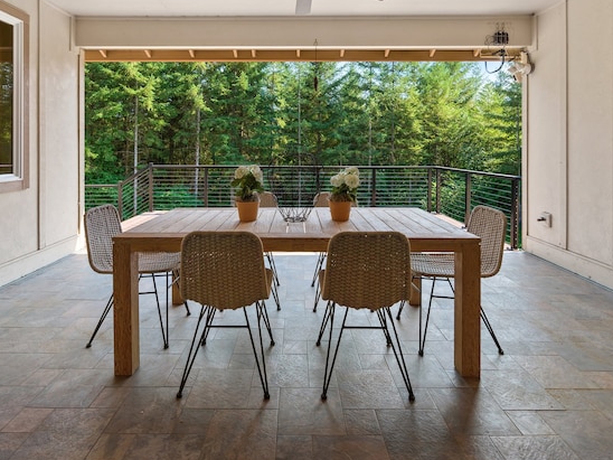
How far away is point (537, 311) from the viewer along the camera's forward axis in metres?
3.63

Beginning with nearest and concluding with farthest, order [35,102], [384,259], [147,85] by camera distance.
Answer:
1. [384,259]
2. [35,102]
3. [147,85]

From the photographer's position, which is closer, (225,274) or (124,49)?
(225,274)

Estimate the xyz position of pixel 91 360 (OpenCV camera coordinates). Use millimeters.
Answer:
(-1111, 675, 2667)

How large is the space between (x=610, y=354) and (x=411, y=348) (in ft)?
3.40

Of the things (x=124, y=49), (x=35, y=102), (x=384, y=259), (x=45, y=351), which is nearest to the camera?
(x=384, y=259)

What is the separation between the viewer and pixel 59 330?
3147 millimetres

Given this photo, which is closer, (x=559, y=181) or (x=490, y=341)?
(x=490, y=341)

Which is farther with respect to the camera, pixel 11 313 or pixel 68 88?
pixel 68 88

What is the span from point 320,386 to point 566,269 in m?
3.60

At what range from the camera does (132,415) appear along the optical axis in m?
2.07

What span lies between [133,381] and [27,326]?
1238mm

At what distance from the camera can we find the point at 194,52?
6241mm

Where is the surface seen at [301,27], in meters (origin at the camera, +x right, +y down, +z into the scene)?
(-0.06, -2.22, 5.71)

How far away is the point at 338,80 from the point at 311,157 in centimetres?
219

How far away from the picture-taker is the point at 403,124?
14.3m

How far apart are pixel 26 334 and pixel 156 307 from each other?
89 centimetres

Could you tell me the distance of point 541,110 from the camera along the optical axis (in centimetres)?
554

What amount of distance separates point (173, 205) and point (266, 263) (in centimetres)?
748

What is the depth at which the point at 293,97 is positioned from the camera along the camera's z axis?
14.0 metres

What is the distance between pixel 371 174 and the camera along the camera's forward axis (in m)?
8.06

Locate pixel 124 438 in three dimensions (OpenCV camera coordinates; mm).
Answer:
(-666, 762, 1898)

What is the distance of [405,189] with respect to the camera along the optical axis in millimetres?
8583
